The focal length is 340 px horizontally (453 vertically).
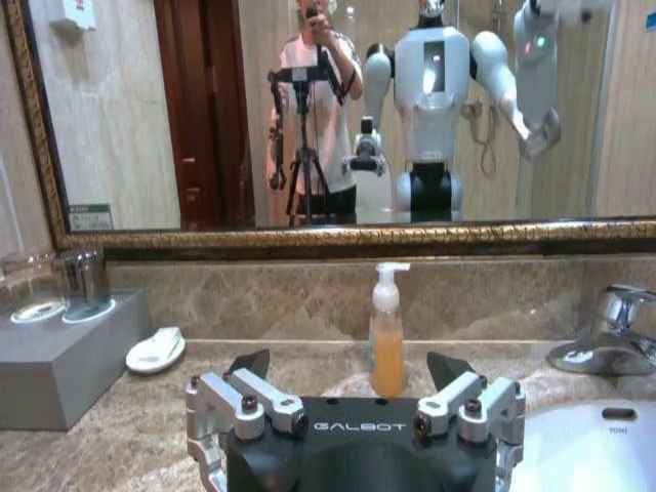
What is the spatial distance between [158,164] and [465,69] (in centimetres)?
98.2

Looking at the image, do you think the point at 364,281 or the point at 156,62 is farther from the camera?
the point at 156,62

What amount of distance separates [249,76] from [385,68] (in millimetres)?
1165

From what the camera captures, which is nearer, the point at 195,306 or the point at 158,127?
the point at 195,306

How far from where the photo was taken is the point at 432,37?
92.5 cm

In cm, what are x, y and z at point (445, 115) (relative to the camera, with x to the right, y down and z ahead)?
(32.5, -28.9, 95.6)

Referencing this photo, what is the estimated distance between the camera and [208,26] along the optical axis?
5.794 ft

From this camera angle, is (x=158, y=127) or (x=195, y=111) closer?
(x=158, y=127)

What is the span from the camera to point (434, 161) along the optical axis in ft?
3.275

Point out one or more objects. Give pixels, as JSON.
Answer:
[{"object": "mirror", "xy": [205, 122]}, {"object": "sink counter", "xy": [123, 431]}]

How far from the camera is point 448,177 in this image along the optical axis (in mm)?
995

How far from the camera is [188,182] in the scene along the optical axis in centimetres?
189.0

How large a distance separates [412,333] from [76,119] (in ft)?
2.791

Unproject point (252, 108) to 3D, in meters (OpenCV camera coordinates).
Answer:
(-0.456, -0.611, 1.918)

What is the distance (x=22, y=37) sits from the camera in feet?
1.977

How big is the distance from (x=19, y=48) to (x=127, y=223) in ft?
1.366

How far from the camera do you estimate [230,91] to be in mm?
1827

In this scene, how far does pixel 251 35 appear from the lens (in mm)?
1843
